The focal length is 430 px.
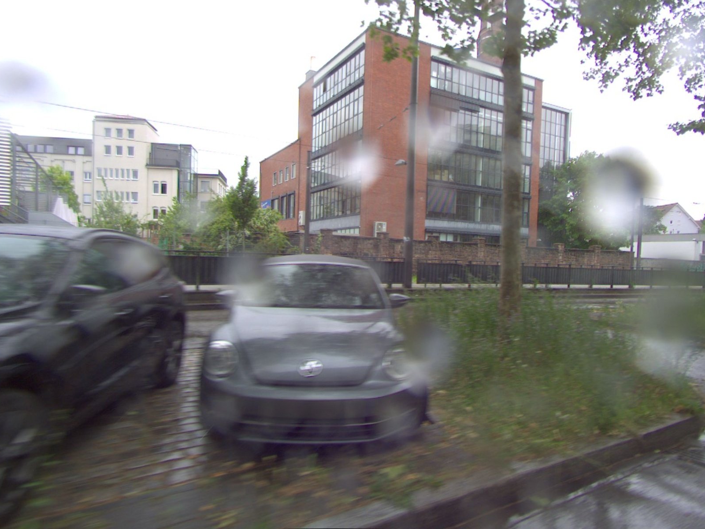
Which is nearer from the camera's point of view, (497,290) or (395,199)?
(497,290)

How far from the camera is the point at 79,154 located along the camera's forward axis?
7092cm

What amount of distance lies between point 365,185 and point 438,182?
6.77 m

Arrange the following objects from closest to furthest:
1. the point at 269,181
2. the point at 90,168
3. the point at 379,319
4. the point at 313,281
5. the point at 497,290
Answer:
the point at 379,319 → the point at 313,281 → the point at 497,290 → the point at 269,181 → the point at 90,168

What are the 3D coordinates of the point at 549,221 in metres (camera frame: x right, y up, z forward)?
(19.86, 4.22, 44.69)

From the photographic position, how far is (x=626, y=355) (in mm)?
5291

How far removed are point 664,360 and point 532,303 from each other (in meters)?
2.04

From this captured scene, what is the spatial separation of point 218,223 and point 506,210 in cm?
2171

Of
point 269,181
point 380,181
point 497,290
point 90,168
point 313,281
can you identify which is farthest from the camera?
point 90,168

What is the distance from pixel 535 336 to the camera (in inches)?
233

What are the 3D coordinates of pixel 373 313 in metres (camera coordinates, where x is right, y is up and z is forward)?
(0.17, -0.38, 3.47)

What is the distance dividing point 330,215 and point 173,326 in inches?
1293

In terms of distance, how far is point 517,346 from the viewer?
20.2 ft

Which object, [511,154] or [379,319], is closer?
[379,319]

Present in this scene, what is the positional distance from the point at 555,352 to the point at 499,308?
3.31ft

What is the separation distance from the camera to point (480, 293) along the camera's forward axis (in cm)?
652

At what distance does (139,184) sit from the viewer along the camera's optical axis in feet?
238

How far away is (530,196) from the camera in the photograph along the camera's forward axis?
41.6 m

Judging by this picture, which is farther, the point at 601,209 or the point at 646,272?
the point at 601,209

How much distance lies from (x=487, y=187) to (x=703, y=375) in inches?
1352

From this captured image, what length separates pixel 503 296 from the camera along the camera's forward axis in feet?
21.4

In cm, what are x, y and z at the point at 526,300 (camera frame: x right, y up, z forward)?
(243, -48, 616)

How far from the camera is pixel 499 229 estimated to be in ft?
21.3
